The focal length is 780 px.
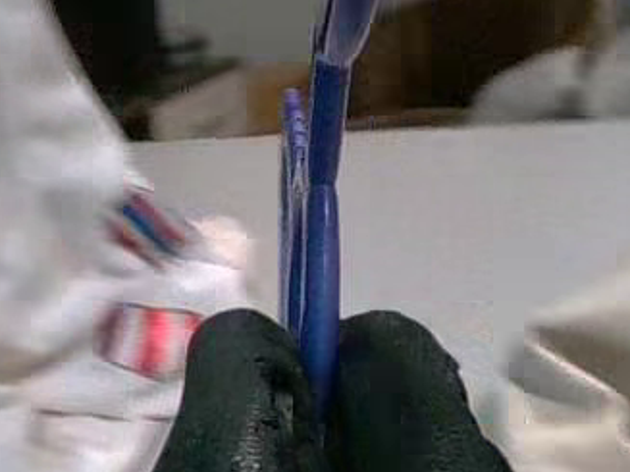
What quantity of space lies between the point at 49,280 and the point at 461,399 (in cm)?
28.2

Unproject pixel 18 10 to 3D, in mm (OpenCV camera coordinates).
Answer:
(-114, -86, 293)

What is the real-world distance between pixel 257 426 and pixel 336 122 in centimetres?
4.5

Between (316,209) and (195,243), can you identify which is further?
(195,243)

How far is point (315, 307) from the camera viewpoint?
0.10m

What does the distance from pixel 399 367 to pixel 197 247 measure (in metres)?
0.31

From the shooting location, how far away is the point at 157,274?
0.36 meters

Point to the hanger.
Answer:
(322, 193)

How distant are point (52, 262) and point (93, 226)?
0.02 metres

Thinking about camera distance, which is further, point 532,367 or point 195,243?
point 195,243

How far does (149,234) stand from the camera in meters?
0.36

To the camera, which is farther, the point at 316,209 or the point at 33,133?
the point at 33,133

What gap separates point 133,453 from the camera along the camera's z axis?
1.072ft

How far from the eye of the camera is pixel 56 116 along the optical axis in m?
0.32

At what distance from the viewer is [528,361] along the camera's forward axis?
0.28m

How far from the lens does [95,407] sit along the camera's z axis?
0.33 metres

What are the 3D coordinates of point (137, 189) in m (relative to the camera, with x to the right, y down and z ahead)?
(-0.080, -0.020, 0.348)

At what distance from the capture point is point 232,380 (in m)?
0.07
